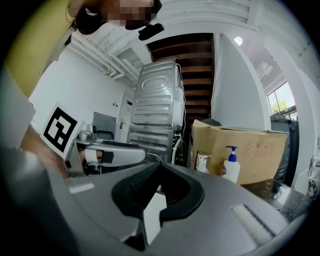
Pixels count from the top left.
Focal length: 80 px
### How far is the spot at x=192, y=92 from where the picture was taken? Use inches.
about 64.7 in

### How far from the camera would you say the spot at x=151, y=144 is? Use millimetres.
about 664 mm

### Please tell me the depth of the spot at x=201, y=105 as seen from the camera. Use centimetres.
about 177.5 cm

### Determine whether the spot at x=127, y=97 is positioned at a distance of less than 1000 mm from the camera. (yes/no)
no

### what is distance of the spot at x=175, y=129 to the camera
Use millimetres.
about 615 mm

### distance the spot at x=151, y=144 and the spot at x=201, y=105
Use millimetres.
about 1711 mm

